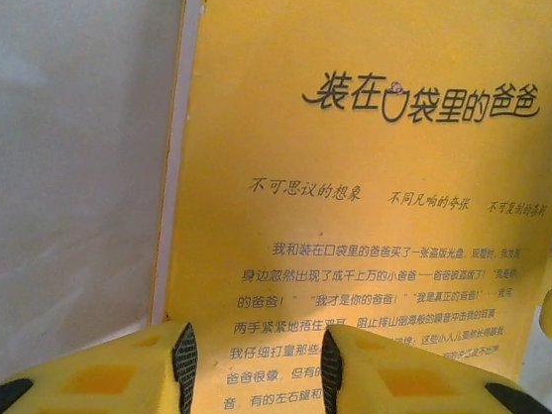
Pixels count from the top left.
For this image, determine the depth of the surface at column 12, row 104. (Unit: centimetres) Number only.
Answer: 7.9
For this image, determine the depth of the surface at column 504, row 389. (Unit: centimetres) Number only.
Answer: 6.5
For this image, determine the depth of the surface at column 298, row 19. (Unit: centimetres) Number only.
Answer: 9.6
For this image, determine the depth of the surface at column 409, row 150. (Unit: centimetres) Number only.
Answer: 11.6
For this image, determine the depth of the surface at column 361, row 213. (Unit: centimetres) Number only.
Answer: 11.3
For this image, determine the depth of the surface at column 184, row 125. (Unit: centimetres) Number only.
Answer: 9.1
